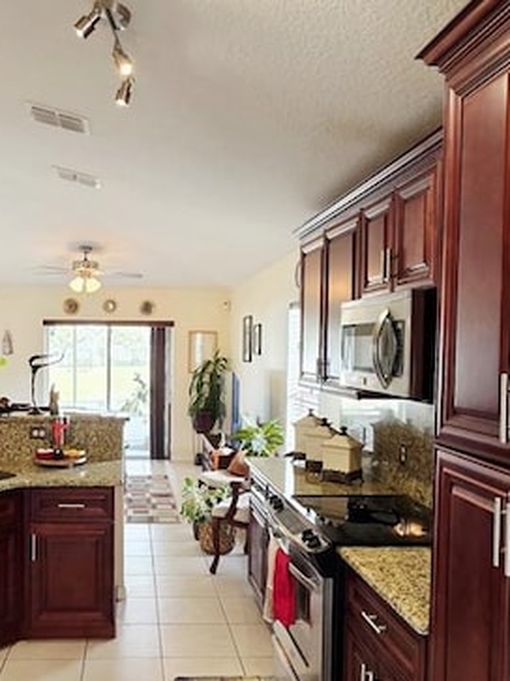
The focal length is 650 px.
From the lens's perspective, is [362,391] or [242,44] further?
[362,391]

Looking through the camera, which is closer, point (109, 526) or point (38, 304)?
point (109, 526)

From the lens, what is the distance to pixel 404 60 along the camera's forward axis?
2388 mm

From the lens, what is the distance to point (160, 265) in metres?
7.61

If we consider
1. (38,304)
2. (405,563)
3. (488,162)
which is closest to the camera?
(488,162)

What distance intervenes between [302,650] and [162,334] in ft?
22.2

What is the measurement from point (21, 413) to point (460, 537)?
317cm

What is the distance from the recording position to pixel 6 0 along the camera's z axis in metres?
2.23

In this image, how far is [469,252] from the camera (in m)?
1.70

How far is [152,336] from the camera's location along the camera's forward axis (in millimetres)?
9157

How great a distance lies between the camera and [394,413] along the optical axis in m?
3.58

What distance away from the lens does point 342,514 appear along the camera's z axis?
115 inches

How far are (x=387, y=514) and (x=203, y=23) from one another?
2.14m

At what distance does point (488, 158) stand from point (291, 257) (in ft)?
14.4

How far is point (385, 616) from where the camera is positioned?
2.10m

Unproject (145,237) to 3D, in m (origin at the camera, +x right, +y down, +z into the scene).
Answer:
(-1.13, -1.00, 6.38)

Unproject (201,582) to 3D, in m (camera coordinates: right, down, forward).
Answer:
(-0.42, 1.76, 4.64)

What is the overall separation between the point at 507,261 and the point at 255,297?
601 cm

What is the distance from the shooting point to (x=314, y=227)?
4105mm

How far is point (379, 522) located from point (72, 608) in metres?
1.89

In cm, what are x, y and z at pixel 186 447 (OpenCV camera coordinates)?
(-103, 153, 911)

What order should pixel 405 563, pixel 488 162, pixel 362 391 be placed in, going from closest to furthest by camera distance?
pixel 488 162
pixel 405 563
pixel 362 391

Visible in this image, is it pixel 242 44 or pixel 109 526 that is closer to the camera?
pixel 242 44
